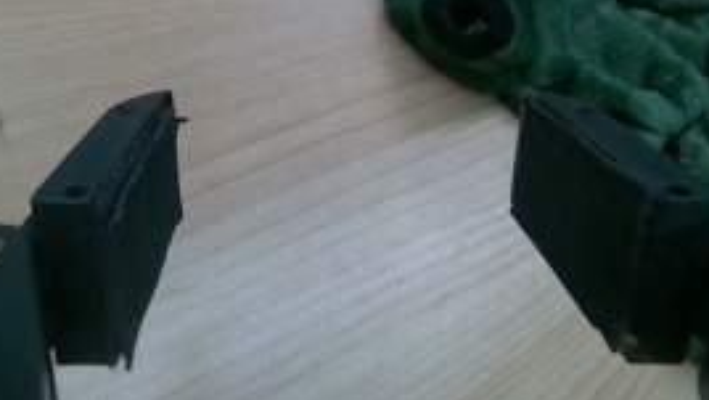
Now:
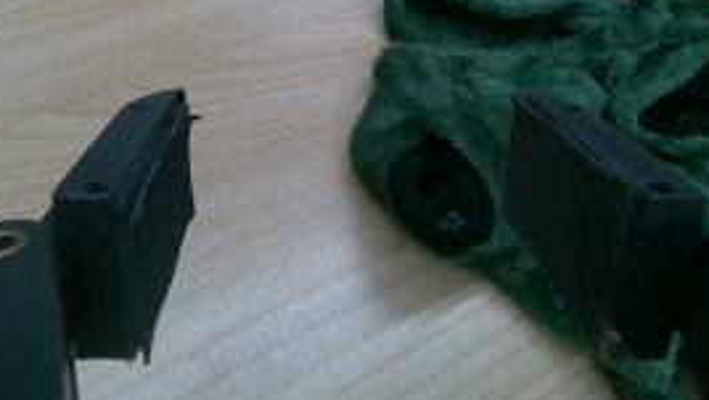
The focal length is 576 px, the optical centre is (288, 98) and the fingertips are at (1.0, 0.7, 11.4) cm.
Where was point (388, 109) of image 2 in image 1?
out of view
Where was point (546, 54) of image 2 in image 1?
out of view
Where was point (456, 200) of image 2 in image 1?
[480, 12]
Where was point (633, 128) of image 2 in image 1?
out of view
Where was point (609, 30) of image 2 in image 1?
out of view
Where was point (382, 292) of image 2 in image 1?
[409, 109]
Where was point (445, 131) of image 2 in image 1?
out of view
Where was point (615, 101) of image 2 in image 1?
out of view
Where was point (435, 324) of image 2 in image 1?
[455, 135]
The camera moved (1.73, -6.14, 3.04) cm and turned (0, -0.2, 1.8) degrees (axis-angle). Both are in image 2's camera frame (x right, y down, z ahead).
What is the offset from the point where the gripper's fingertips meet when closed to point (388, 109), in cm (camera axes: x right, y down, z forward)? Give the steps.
In image 1: out of view, so can't triangulate
Estimated depth ≈ 21.1 cm
Right of the camera = (x - centre x) · depth / focal length = (388 - 288) · 21.1 / 576 = 3.7 cm
Down from the camera = (y - centre y) · depth / focal length = (109 - 98) · 21.1 / 576 = 0.4 cm
Offset = (right, down, depth) - fingertips = (3.7, 0.4, 21.1) - (1.0, 0.7, 11.4) = (2.7, -0.3, 9.7) cm
If I closed now, would that point be between the fingertips? no
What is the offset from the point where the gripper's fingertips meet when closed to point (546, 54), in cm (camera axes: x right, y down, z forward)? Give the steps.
In image 1: out of view, so can't triangulate
Estimated depth ≈ 22.9 cm
Right of the camera = (x - centre x) · depth / focal length = (546 - 288) · 22.9 / 576 = 10.3 cm
Down from the camera = (y - centre y) · depth / focal length = (54 - 98) · 22.9 / 576 = -1.7 cm
Offset = (right, down, depth) - fingertips = (10.3, -1.7, 22.9) - (1.0, 0.7, 11.4) = (9.3, -2.4, 11.5) cm
If I closed now, would that point be between the fingertips? no
